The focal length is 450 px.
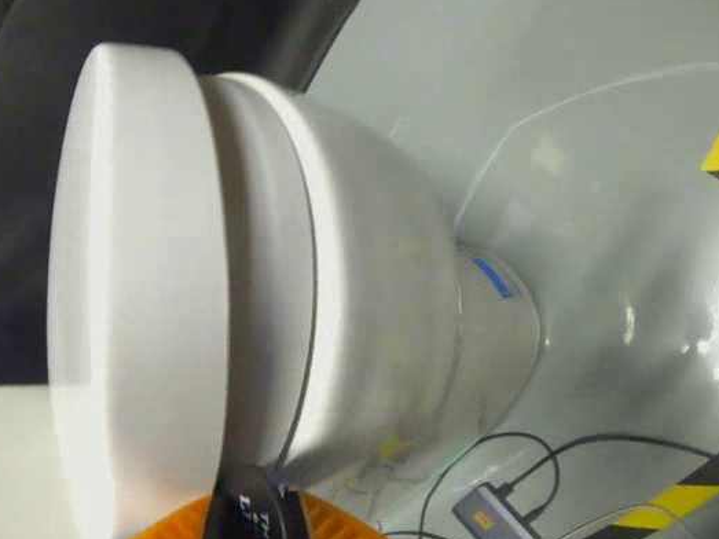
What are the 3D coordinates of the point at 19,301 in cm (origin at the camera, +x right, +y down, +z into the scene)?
(-65.5, 6.0, 69.6)

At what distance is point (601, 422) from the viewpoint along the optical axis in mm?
316

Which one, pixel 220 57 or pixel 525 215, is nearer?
pixel 525 215

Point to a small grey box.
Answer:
(494, 524)

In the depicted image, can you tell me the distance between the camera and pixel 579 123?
38.4 cm

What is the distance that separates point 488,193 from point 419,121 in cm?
16.6

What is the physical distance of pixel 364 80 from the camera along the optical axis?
65.4 centimetres

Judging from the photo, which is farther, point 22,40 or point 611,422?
point 22,40

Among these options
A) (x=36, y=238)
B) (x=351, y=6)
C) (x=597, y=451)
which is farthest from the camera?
(x=351, y=6)

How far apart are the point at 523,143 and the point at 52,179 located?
0.705 meters

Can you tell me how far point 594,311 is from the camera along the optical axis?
0.352m

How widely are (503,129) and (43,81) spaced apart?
65.4 centimetres

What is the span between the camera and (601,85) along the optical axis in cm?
36.6

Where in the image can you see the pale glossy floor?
(642, 252)

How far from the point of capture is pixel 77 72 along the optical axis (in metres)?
0.544

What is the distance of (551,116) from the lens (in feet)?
1.339

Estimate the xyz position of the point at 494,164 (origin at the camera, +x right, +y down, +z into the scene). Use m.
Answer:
(0.148, -0.129, 0.459)

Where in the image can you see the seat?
[263,277]

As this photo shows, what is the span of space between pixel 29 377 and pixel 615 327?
1108mm

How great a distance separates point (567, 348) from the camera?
0.360 meters

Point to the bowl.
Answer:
[391,305]
